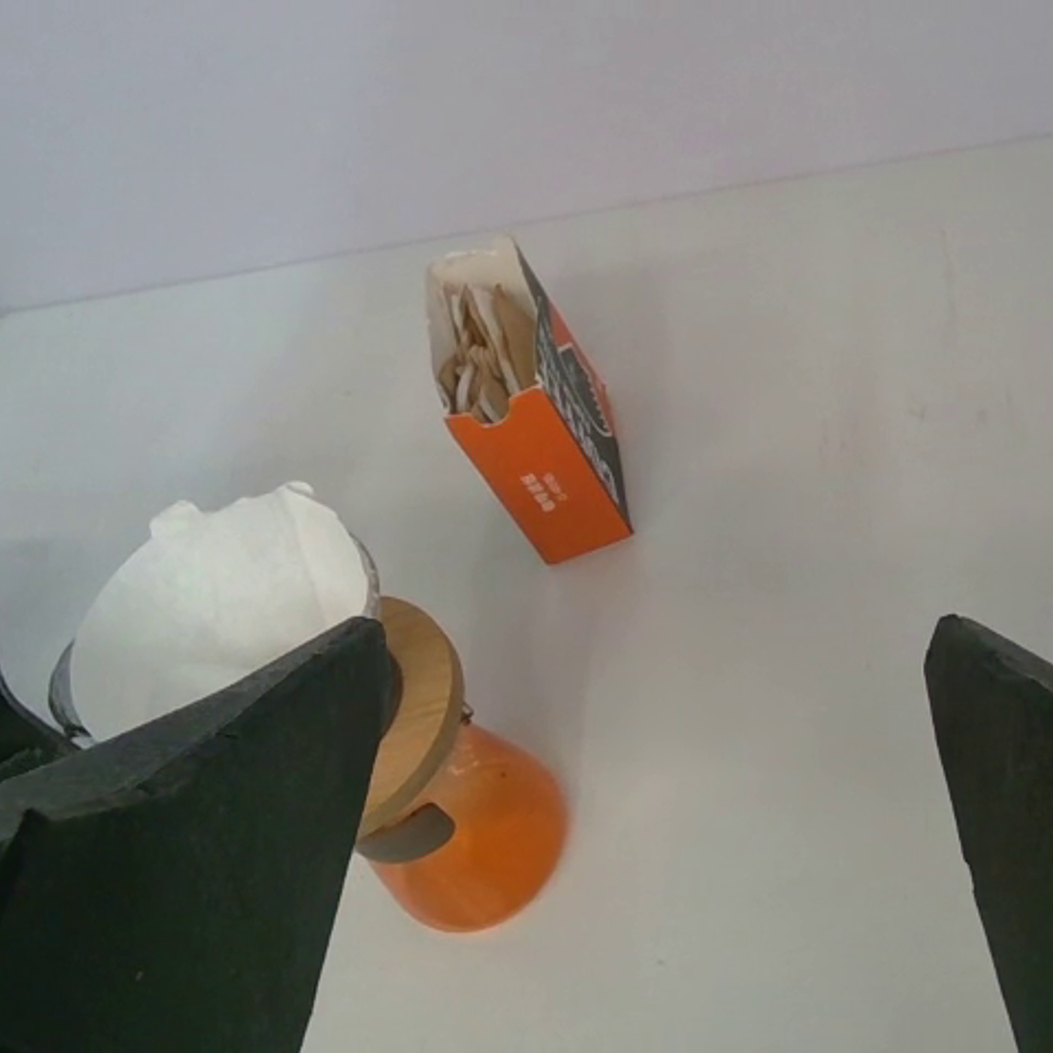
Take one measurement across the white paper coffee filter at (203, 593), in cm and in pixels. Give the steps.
Actual span ≈ 9.6 cm
Edge pixels: (71, 658), (343, 525)
Apparent span = sqrt((343 - 71)^2 + (658 - 525)^2) = 303 px
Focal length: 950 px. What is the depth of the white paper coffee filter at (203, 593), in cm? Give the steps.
Depth = focal length * actual span / apparent span = 950 * 9.6 / 303 = 30.1 cm
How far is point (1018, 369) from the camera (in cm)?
55.1
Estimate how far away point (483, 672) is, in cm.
51.7
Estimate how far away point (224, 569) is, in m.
0.316
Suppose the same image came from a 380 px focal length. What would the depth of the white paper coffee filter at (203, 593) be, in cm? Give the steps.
Depth = focal length * actual span / apparent span = 380 * 9.6 / 303 = 12.0 cm
